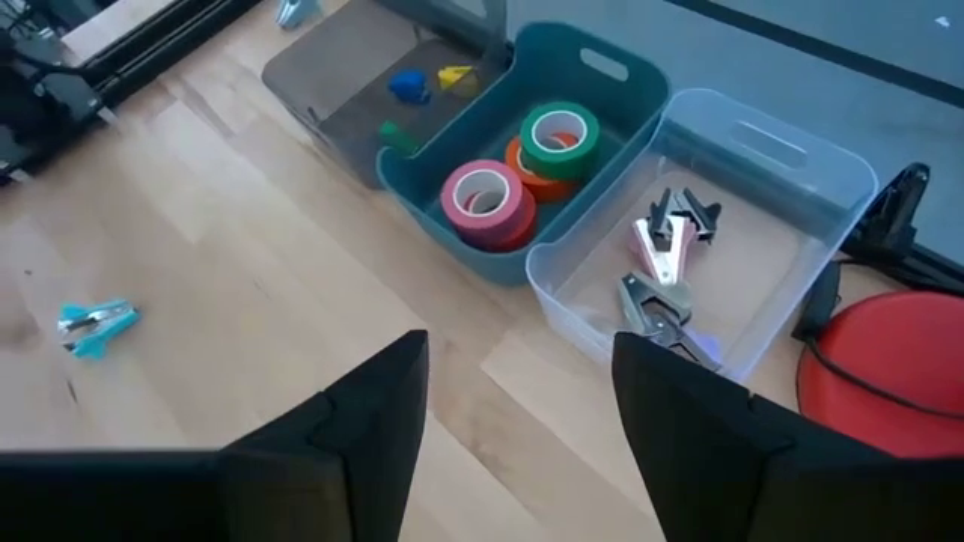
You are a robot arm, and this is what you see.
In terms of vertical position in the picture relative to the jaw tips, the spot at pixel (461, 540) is further down.
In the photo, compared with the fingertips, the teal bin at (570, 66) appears higher.
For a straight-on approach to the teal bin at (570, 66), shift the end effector 6.6 cm to the right and 7.1 cm up.
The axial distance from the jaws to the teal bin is 35.7 cm.
